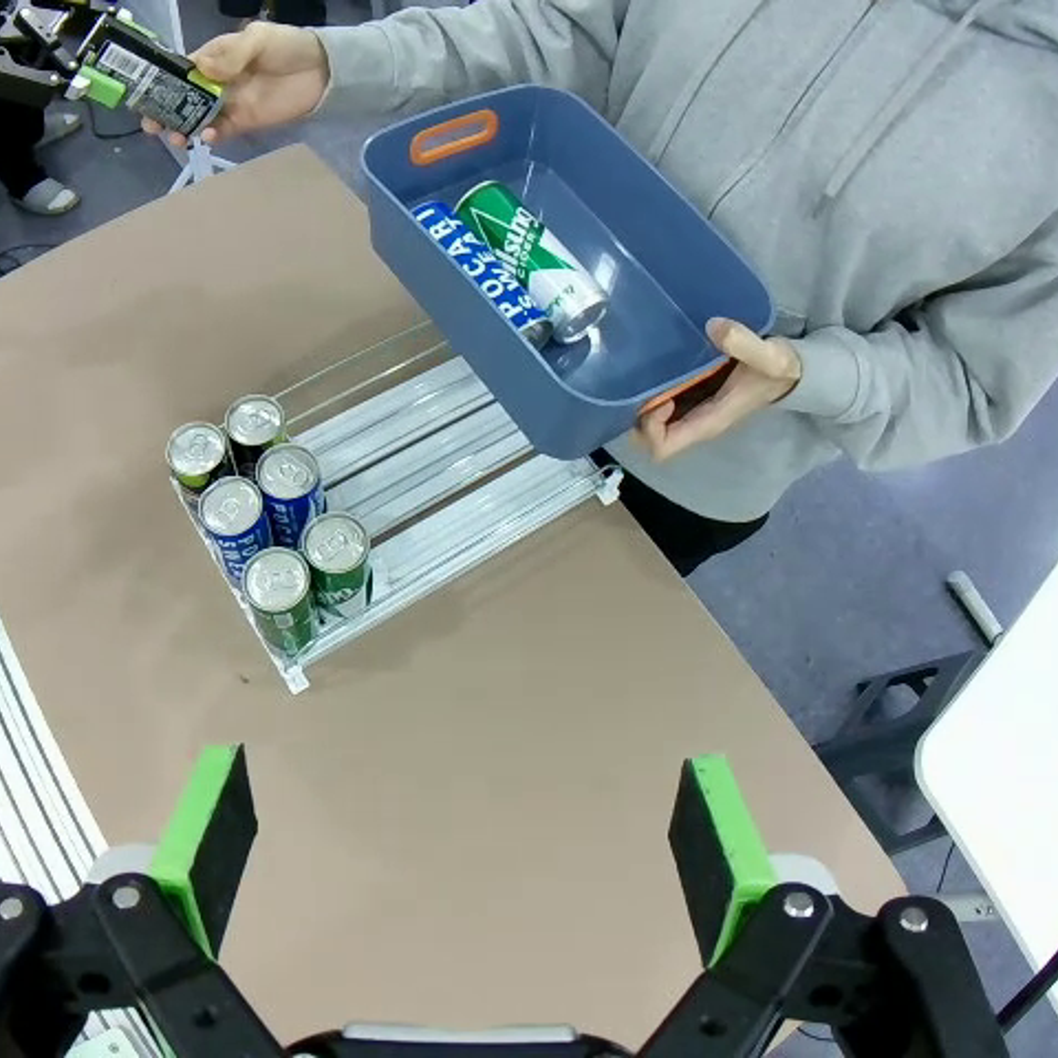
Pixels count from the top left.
The span of the green can at (278,594) from edge to edge is 5 cm.
Between the green can at (278,594) and the rack at (419,452), the lens is nearest to the green can.
The blue-and-white can at (287,472) is at a depth of 63 cm.
